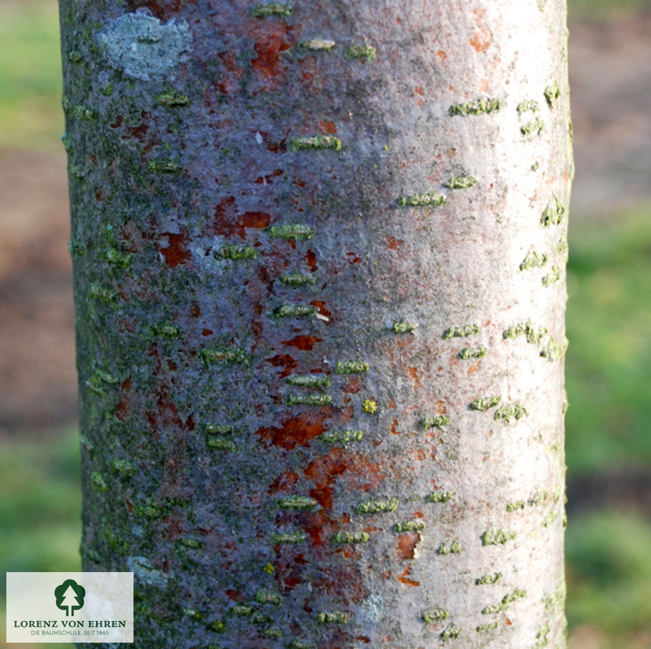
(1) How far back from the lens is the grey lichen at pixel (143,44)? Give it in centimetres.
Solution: It's 39.0 cm away.
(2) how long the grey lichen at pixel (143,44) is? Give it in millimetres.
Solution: Maybe 28 mm.
